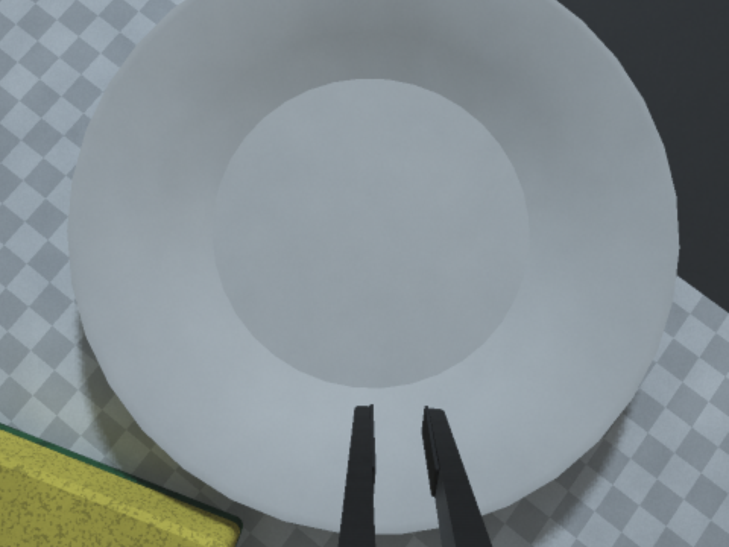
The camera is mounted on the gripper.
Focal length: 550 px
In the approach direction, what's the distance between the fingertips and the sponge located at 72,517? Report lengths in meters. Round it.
0.04 m.
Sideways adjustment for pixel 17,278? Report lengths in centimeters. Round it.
Left 13 cm.
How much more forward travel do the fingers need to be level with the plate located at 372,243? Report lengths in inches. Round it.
4 in.
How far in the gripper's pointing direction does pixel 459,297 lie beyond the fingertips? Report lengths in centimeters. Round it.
10 cm.
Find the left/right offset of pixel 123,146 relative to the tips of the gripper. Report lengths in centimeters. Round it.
Left 9 cm.
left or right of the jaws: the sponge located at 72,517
Left.
